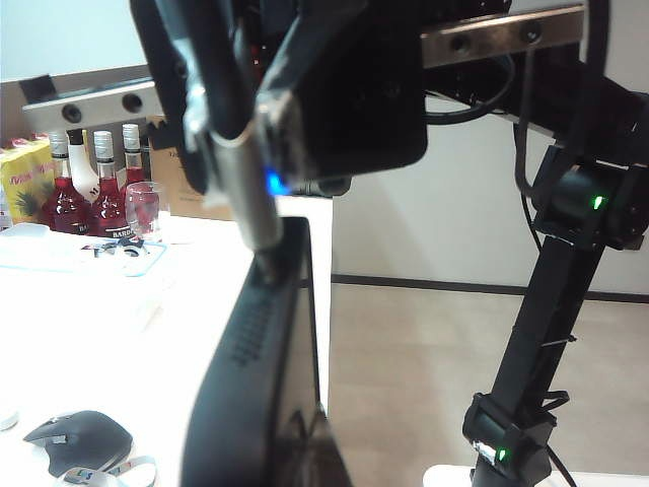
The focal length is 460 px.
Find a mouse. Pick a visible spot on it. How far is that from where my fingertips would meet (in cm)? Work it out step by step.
Where the fingertips would meet: pixel (288, 429), depth ≈ 9.5 cm
Mouse: pixel (84, 438), depth ≈ 52.6 cm
Forward = object depth - fingertip depth = 52.6 - 9.5 = 43.1 cm
Right of the fingertips ≈ -27.3 cm
Down from the fingertips ≈ 18.3 cm
Distance = √(forward² + right² + down²) = √(43.1² + (-27.3)² + 18.3²) = 54.2 cm
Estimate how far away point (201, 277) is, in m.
0.97
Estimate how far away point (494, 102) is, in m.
0.27
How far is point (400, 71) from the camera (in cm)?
12.9
